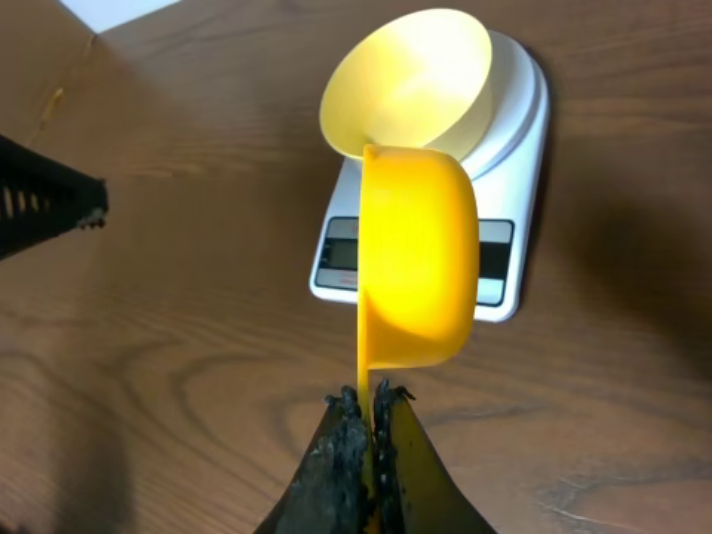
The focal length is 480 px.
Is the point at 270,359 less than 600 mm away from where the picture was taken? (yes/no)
Yes
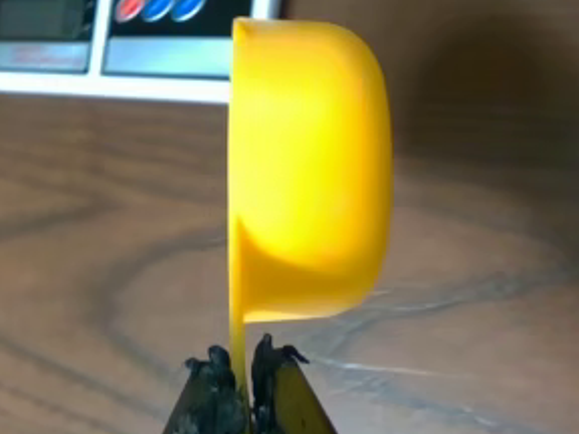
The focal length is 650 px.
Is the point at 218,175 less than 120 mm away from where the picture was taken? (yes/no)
No
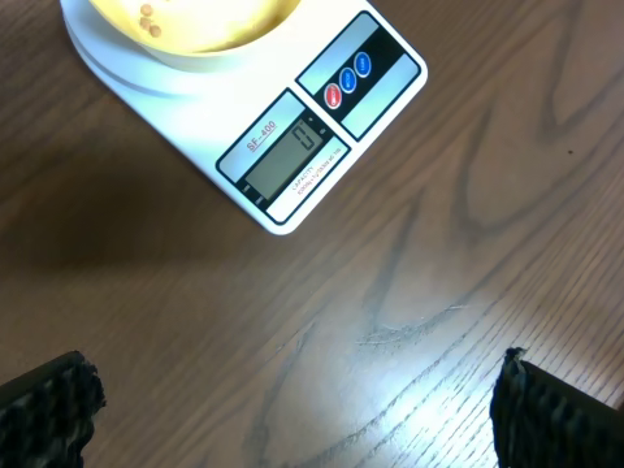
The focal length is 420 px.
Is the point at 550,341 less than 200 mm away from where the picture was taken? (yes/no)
No
